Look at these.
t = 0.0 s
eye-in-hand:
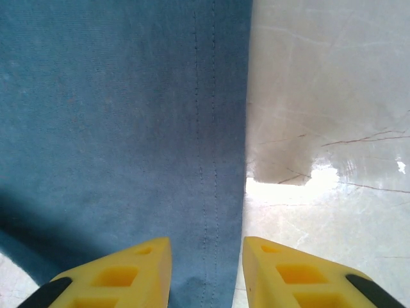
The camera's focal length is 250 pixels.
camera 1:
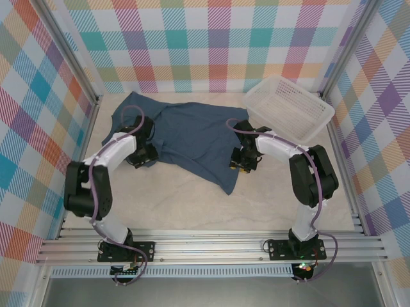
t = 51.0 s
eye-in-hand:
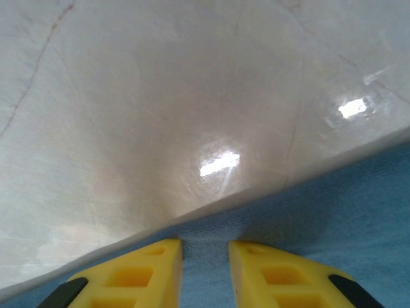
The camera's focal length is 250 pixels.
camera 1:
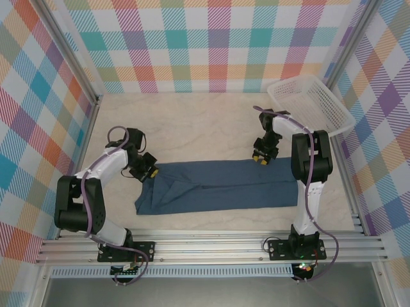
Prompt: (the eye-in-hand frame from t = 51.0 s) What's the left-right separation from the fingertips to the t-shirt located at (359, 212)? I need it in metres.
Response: right 0.042

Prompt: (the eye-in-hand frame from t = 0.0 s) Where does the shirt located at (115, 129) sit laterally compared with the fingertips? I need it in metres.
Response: left 0.040

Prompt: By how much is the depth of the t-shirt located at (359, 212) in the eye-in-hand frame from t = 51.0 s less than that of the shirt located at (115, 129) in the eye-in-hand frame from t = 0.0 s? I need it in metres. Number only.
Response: 0.043

